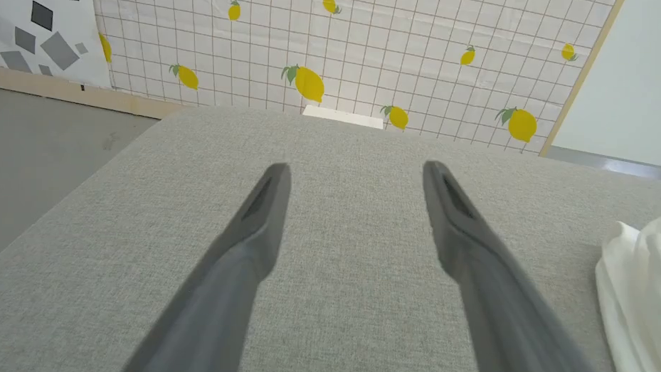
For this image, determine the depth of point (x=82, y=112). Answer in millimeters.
1054
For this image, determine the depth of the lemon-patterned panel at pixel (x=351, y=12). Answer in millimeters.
813
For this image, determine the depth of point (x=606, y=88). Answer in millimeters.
1008
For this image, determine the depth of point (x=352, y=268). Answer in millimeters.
256
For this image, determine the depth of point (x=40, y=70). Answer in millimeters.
1012
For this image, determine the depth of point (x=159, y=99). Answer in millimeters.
1028
